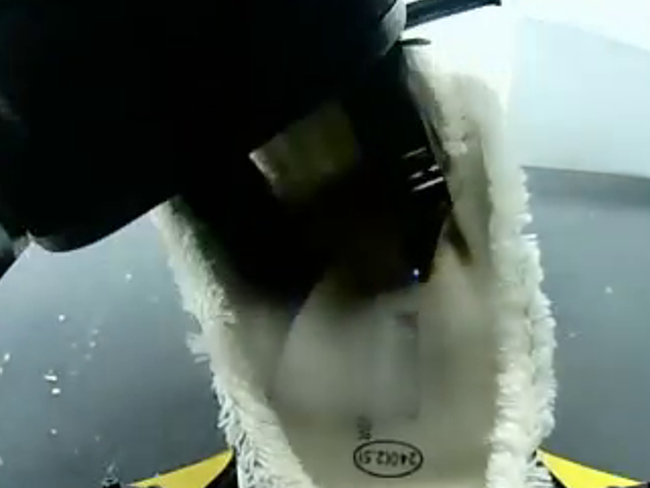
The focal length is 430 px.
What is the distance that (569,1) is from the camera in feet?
4.084

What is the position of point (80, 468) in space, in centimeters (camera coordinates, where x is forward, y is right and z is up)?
(11.4, -8.7, -7.0)

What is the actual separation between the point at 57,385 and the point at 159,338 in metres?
0.051

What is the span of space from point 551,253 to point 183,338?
201 millimetres

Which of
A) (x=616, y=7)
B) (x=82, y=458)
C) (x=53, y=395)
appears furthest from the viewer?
(x=616, y=7)

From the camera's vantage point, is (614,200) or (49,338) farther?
(614,200)

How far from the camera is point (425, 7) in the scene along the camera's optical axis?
9.8 cm

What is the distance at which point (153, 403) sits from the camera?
0.140 m

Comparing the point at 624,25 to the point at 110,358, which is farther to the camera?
the point at 624,25

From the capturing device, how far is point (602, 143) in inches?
13.66

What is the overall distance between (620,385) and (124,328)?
21.5cm

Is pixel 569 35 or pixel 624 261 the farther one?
pixel 569 35

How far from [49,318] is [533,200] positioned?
322 millimetres

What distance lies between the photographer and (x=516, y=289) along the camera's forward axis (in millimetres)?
89

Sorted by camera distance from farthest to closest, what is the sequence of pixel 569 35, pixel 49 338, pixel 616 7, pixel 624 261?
1. pixel 616 7
2. pixel 569 35
3. pixel 624 261
4. pixel 49 338

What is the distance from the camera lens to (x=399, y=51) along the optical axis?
109 mm

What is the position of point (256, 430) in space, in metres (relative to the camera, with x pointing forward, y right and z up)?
(0.087, -0.016, -0.040)

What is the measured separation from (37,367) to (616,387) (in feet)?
0.817

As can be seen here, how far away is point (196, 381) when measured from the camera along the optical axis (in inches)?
5.89

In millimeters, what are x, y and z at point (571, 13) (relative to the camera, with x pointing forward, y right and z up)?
(1272, 879, 931)

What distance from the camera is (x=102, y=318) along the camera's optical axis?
0.186 m

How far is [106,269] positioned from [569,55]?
1.268 feet

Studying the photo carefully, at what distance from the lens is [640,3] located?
1188 mm
